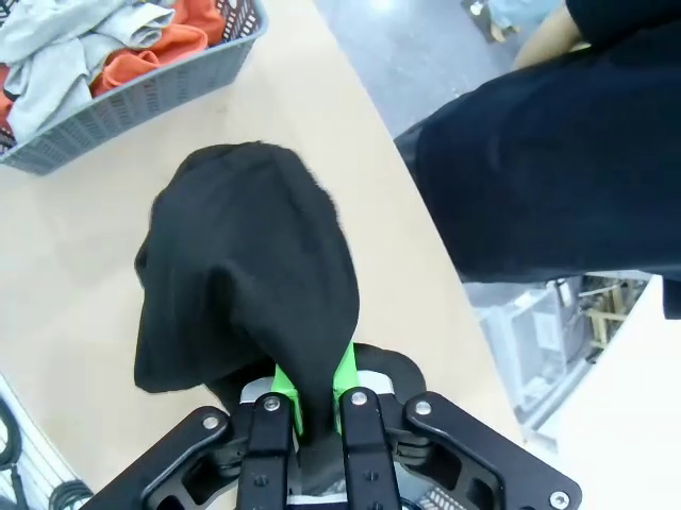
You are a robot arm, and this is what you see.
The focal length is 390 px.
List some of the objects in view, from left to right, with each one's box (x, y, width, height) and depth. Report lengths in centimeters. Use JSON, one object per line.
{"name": "gray plastic basket", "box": [0, 0, 267, 174], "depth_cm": 32.7}
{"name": "light gray cloth", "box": [0, 0, 175, 142], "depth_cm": 23.0}
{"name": "orange cloth", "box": [90, 0, 136, 97], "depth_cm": 35.1}
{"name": "clear plastic bin", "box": [466, 284, 101, 129], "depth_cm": 173.7}

